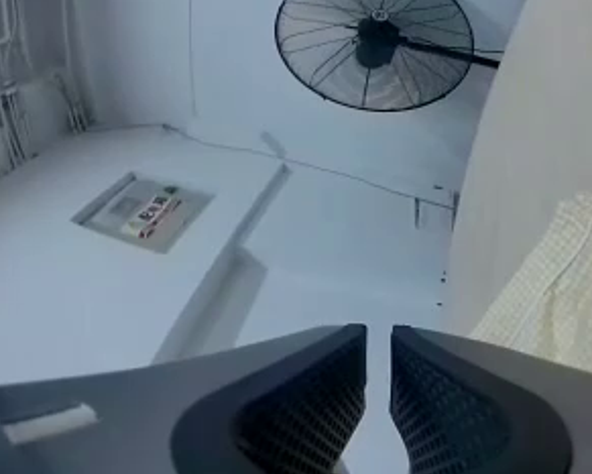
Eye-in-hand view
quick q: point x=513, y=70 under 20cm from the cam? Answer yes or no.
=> no
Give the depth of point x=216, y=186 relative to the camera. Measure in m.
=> about 1.549m
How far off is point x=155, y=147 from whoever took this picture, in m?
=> about 1.808m
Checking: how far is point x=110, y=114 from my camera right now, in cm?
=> about 200.3cm
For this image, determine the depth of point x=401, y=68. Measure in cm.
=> about 100.5cm
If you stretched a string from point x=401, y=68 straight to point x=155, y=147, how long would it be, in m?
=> about 1.484m
